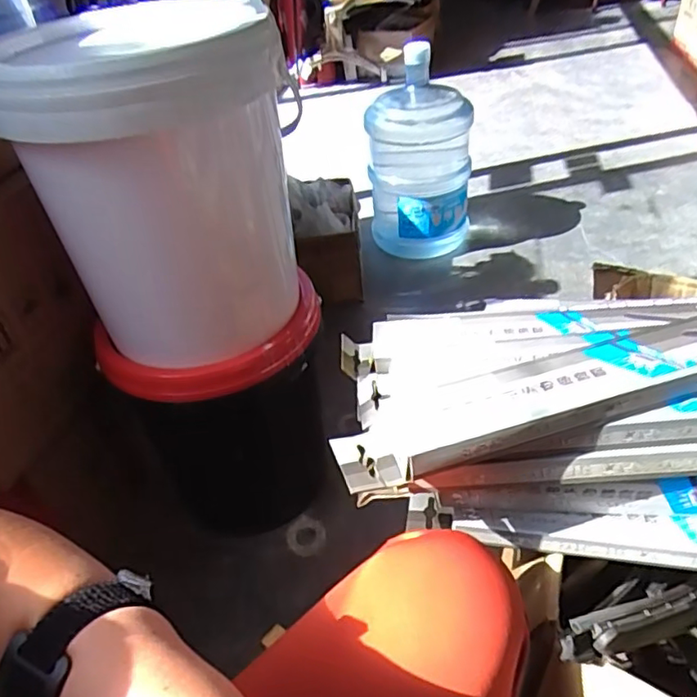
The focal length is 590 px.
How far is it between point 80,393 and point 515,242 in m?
1.164

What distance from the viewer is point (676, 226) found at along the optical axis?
153.4 cm

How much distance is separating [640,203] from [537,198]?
0.911 feet

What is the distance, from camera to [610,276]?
2.600 ft

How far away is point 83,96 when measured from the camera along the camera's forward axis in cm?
51.4

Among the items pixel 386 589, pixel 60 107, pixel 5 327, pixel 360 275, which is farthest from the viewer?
pixel 360 275

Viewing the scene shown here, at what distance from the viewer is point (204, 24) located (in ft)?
2.407

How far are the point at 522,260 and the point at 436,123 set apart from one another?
41.8 cm

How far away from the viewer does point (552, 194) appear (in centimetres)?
174.1

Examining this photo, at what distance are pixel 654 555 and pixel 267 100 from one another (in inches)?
21.55

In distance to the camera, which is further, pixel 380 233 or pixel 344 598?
pixel 380 233

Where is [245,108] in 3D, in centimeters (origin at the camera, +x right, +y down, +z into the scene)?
(-10.0, -23.2, 56.5)

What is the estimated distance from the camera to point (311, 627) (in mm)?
376

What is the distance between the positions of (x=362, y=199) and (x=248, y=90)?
4.265 ft

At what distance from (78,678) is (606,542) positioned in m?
0.370

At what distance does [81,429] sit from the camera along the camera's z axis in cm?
77.4

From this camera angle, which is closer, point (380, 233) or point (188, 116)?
point (188, 116)

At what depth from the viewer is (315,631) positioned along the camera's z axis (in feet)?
1.216

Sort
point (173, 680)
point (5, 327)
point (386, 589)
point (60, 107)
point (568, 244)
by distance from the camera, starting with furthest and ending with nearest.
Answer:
point (568, 244), point (5, 327), point (60, 107), point (386, 589), point (173, 680)

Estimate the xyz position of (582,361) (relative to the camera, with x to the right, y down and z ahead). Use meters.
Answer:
(0.165, 0.009, 0.414)

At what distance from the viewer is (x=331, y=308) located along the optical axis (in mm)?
1369

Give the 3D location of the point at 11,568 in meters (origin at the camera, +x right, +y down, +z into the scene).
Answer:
(-0.157, 0.102, 0.273)

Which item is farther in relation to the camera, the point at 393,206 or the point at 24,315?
the point at 393,206
